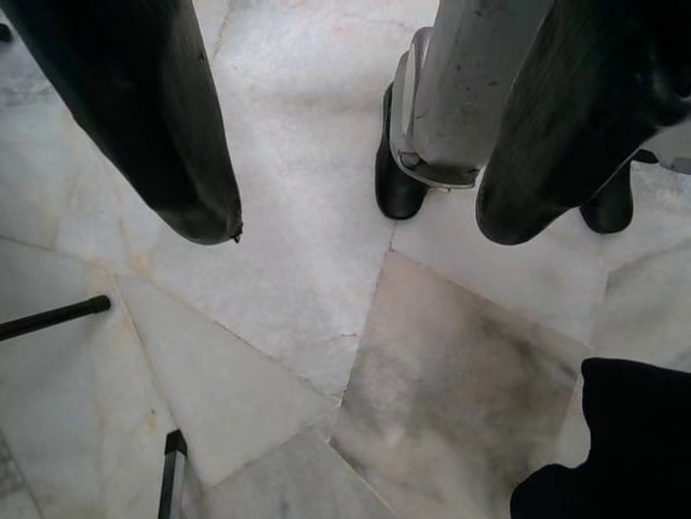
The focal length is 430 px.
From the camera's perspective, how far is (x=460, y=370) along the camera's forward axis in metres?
0.598

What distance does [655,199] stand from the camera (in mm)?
587

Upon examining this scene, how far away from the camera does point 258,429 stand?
0.603m

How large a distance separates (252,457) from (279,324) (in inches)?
7.39

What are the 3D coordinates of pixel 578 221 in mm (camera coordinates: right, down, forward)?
(314, -60, 591)

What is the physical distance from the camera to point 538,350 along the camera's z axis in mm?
595

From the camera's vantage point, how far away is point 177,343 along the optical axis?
2.000 ft

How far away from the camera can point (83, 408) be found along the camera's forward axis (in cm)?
61.4

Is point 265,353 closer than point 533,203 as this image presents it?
No

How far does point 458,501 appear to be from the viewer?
0.598 meters

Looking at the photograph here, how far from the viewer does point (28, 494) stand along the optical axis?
617 millimetres

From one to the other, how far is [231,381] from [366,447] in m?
0.207

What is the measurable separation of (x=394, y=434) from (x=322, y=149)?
1.319ft

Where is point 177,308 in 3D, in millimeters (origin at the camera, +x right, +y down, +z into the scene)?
(-236, 61, 610)

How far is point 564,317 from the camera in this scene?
0.593m

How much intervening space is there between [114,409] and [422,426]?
0.431m

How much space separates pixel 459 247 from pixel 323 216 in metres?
0.190

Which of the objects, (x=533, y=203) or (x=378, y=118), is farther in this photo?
(x=378, y=118)

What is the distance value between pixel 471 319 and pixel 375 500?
0.923 ft

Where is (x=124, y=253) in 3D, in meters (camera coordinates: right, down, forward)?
(-0.312, -0.016, 0.612)
